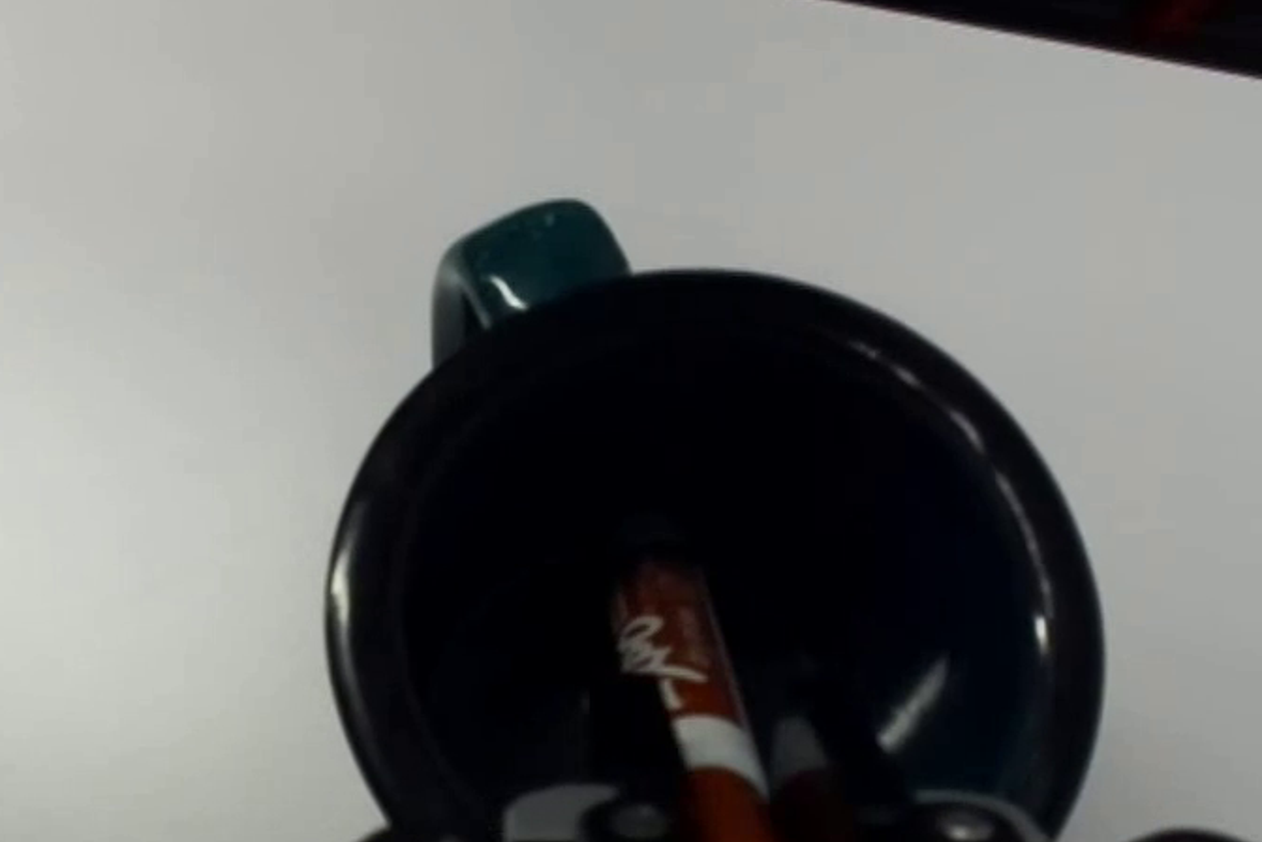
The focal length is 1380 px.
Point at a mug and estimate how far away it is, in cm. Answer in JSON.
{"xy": [708, 399], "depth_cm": 20.9}
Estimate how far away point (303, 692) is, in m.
0.27
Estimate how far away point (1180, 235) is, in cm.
31.2
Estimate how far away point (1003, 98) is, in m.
0.32
